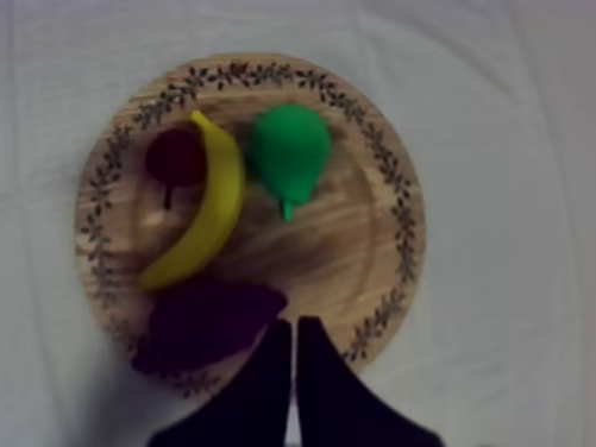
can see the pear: YES.
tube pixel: Not in view.
